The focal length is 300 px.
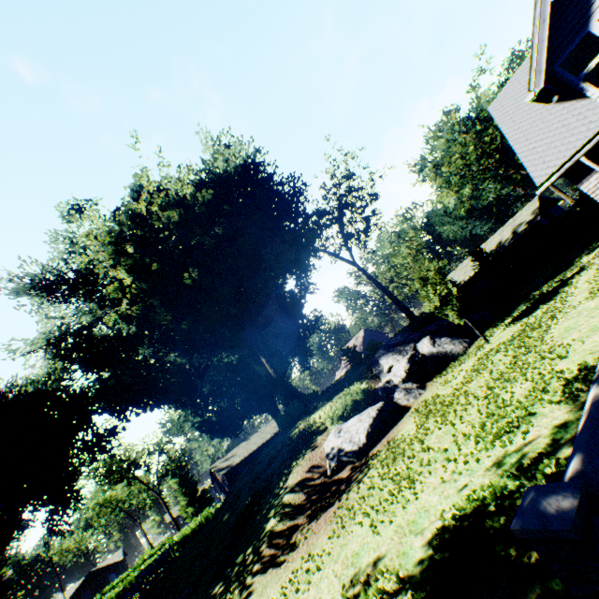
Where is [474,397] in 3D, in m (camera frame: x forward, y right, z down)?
(8.88, 5.17, 2.90)

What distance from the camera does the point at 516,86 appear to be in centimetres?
1202

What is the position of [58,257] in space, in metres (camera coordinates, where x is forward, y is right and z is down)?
(29.45, -23.70, -4.10)

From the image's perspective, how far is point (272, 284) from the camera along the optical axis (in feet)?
128

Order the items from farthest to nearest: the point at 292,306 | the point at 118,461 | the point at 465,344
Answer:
the point at 118,461, the point at 292,306, the point at 465,344

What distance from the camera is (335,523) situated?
25.9 feet

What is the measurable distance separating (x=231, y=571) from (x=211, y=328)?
18.4 meters

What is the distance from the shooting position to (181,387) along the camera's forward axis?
30.1 metres

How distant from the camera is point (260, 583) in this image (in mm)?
7871

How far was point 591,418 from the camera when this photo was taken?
285 cm

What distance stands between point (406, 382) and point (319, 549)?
33.9 ft

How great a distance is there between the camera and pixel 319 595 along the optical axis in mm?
5535

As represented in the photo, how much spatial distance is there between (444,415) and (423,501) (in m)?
4.24

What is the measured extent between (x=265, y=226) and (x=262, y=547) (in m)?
25.7

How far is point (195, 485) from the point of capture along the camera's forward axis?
6241cm

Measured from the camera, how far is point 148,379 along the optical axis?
92.2ft

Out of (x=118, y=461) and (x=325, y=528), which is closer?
(x=325, y=528)

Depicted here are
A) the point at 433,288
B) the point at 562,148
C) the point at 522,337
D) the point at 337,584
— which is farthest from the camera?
the point at 433,288

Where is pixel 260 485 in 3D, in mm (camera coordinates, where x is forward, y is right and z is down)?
(16719, -2168, 10371)

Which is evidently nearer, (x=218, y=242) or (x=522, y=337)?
(x=522, y=337)

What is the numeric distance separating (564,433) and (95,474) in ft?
211

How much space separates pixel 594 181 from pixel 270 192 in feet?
83.4

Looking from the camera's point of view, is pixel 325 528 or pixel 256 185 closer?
pixel 325 528
